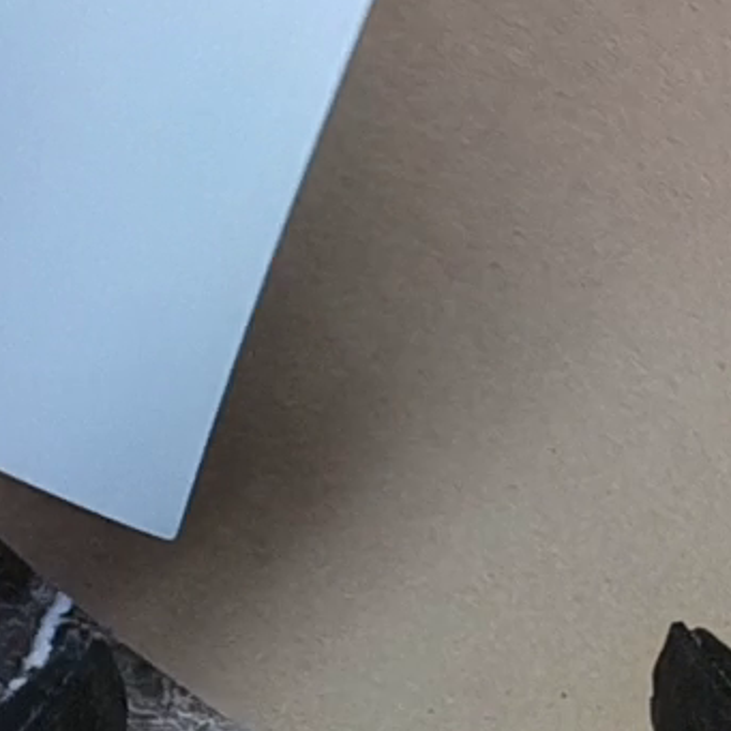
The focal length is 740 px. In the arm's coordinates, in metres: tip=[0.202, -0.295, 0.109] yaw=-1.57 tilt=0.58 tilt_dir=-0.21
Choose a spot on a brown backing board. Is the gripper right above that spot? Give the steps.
Brown backing board: pixel (642, 329)
Where the gripper would land: (341, 553)
Error right in the image ≈ 0.087 m
Error up in the image ≈ 0.059 m
Image right, in the arm's axes = (cos(yaw), sin(yaw)) = (cos(-1.57), sin(-1.57)) = (0.001, -1.000)
Image up, in the arm's axes = (-sin(yaw), cos(yaw)) = (1.000, 0.001)
Move = error right × image right + error up × image up = 0.087 × (0.001, -1.000) + 0.059 × (1.000, 0.001) = (0.059, -0.087) m
New position = tip + move = (0.202, -0.295) + (0.059, -0.087) = (0.261, -0.382) m
Length of the move = √(0.059² + (-0.087)²) = 0.105 m
Lined up (within 0.02 m)? 0.105 ≥ 0.02, so no
